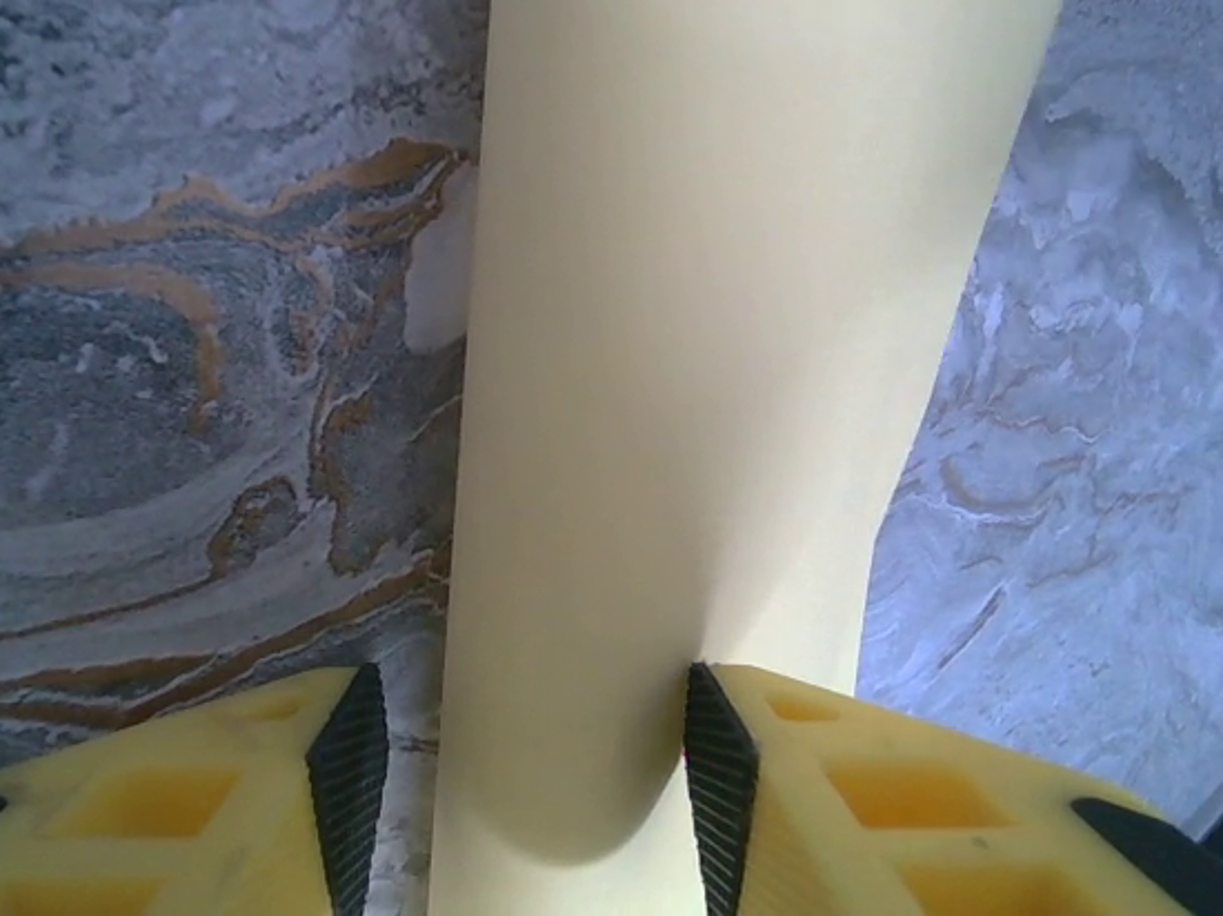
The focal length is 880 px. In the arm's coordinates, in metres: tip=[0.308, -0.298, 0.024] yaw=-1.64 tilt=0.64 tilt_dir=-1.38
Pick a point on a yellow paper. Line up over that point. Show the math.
Yellow paper: pixel (766, 54)
Where the gripper would land: (498, 679)
Error right in the picture ≈ 0.035 m
Error up in the picture ≈ 0.068 m
Picture right, in the arm's axes = (cos(yaw), sin(yaw)) = (cos(-1.64), sin(-1.64)) = (-0.069, -0.998)
Picture up, in the arm's axes = (-sin(yaw), cos(yaw)) = (0.998, -0.069)
Move = error right · picture right + error up · picture up = 0.035 · (-0.069, -0.998) + 0.068 · (0.998, -0.069) = (0.065, -0.040) m
Target = tip + move = (0.308, -0.298) + (0.065, -0.040) = (0.373, -0.338) m
Distance to move = √(0.065² + (-0.040)²) = 0.076 m
Already lined up (within 0.02 m)? 0.076 ≥ 0.02, so no
